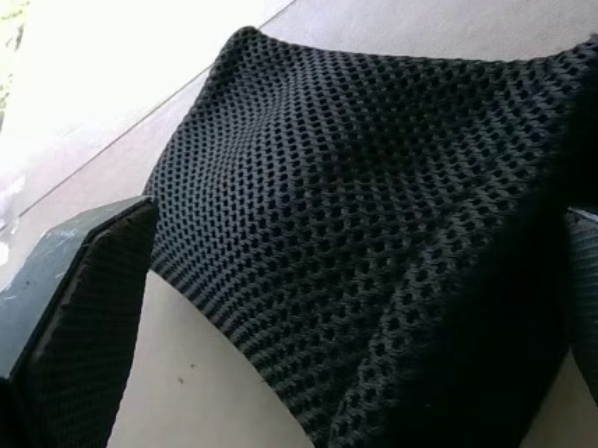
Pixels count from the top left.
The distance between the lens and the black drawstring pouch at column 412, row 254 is ninety-six millimetres.
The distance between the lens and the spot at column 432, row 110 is one hundred twelve millimetres.
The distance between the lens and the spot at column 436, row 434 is eighty-five millimetres.
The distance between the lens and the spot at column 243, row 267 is one hundred twenty-seven millimetres.
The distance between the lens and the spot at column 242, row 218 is one hundred thirty-three millimetres.
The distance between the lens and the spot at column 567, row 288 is eighty-eight millimetres.
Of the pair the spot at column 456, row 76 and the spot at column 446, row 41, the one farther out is the spot at column 446, row 41.
